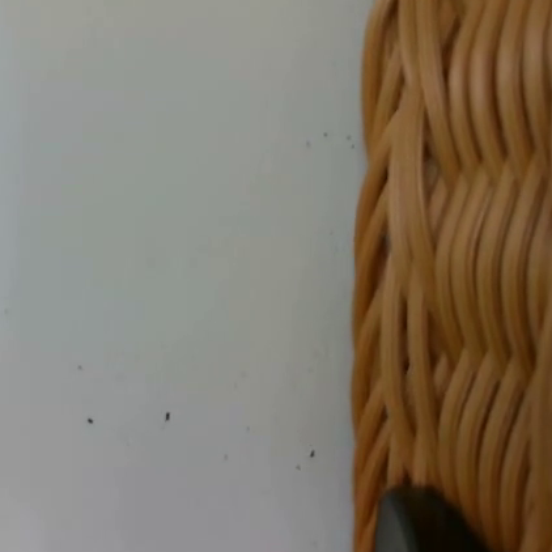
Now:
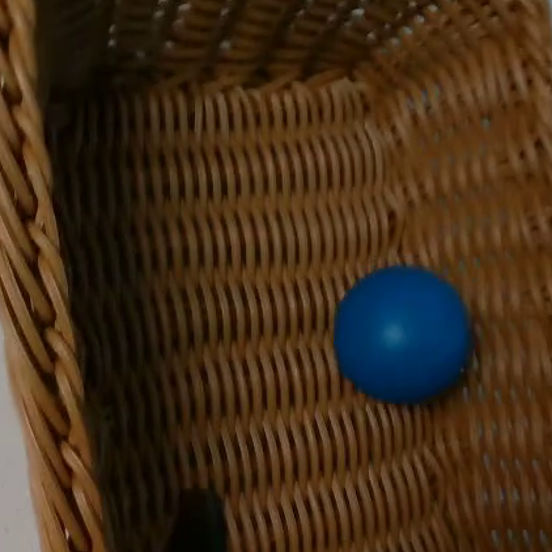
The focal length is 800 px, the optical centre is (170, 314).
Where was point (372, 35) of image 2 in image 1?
out of view
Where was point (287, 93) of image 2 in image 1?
out of view
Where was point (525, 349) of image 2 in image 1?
out of view
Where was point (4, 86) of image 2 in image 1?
out of view
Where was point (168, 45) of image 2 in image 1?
out of view
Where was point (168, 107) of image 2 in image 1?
out of view
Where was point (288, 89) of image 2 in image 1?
out of view
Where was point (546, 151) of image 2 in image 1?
out of view
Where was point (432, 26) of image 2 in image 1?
out of view
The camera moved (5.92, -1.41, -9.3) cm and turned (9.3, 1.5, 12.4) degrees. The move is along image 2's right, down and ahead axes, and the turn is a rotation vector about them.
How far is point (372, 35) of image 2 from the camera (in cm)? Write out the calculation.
Match in image 1: out of view, so can't triangulate
Depth: about 28.0 cm
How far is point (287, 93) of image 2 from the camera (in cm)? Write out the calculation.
Match in image 1: out of view, so can't triangulate
Depth: about 28.2 cm
